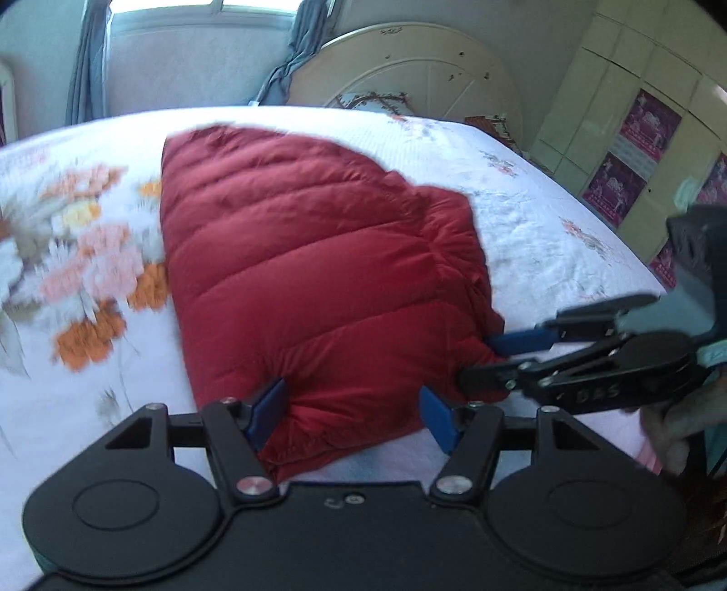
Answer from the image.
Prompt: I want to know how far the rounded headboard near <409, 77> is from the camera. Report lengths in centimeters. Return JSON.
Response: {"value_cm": 155.3}

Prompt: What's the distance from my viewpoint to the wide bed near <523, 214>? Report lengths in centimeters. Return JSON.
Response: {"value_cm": 55.3}

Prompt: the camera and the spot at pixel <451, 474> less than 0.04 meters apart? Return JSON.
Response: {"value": false}

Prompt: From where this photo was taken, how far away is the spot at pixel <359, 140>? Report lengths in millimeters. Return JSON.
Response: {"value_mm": 577}

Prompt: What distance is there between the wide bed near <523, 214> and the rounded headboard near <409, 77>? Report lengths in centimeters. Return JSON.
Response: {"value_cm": 149.7}

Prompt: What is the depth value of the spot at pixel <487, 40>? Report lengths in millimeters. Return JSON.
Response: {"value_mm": 1525}

